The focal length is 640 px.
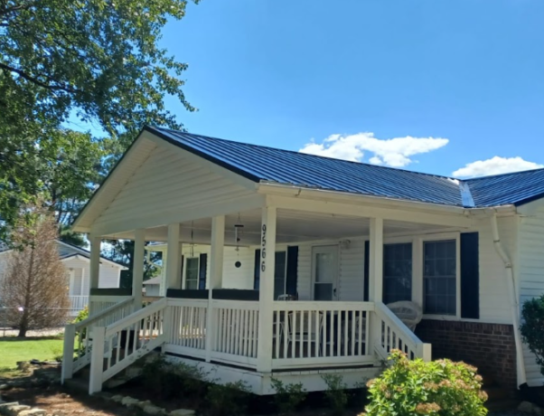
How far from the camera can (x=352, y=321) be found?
30.6 ft

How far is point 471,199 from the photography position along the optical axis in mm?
11497

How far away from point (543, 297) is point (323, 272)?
5798 millimetres

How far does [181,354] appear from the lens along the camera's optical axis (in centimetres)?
1088

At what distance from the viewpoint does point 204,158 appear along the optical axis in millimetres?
9853

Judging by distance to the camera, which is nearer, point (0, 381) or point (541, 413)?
point (541, 413)

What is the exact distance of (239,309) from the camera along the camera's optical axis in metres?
9.53

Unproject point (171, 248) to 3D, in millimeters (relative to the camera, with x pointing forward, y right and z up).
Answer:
(11816, -1814, -738)

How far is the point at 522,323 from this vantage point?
9.74 metres

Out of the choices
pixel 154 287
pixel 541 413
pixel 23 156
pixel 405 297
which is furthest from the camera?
pixel 154 287

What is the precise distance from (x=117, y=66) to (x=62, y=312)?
50.5 feet

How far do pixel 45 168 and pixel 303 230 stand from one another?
251 inches

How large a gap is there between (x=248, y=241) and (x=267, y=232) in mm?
7566

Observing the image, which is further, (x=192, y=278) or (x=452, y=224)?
(x=192, y=278)

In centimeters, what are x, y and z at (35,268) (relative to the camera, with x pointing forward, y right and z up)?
(2534, -899, -232)

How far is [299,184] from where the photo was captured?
8.63 meters

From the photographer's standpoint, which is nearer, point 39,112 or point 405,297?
point 405,297

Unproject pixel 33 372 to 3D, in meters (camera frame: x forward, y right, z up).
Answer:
(13.84, -4.95, -3.44)

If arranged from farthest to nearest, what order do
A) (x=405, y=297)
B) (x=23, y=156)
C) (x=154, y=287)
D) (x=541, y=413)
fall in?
(x=154, y=287) → (x=23, y=156) → (x=405, y=297) → (x=541, y=413)

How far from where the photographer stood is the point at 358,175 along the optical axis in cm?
1107

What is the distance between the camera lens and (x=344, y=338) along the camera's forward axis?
9281mm

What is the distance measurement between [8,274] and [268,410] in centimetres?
1955

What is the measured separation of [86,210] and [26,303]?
11312 mm
